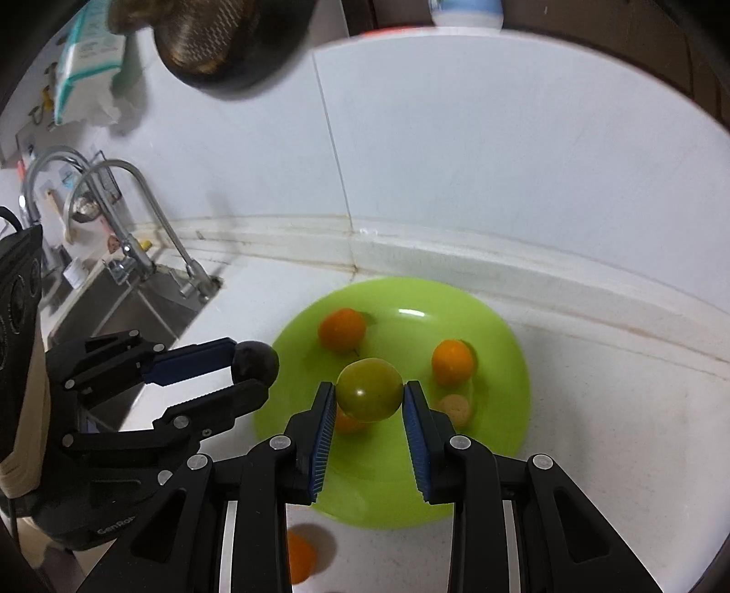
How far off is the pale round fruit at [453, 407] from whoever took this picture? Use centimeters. The camera sees the pale round fruit at [453, 407] at a depth of 17.4 cm.
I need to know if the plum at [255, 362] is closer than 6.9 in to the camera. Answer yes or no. Yes
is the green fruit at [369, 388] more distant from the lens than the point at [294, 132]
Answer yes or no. No
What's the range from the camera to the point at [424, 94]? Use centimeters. From where the picture was taken, the point at [424, 94] is about 16.2 cm away.
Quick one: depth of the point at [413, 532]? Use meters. Looking through the camera, the point at [413, 532] is about 0.145 m away.
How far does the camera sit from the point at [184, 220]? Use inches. The camera sees the point at [184, 220] at a depth of 16.6 in.
